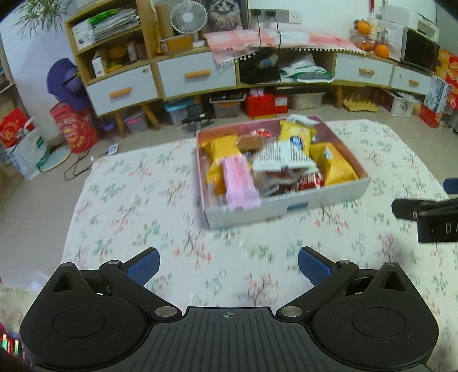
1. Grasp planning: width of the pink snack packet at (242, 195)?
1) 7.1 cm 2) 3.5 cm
2) 3.5 cm
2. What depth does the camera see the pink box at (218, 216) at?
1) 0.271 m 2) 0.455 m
1) 0.271 m
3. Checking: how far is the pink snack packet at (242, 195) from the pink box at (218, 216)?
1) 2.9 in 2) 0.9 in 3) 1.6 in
3) 1.6 in
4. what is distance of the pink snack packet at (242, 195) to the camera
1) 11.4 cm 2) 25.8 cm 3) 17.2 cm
2) 25.8 cm
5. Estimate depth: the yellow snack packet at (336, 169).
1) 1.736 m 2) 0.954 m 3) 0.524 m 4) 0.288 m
4) 0.288 m
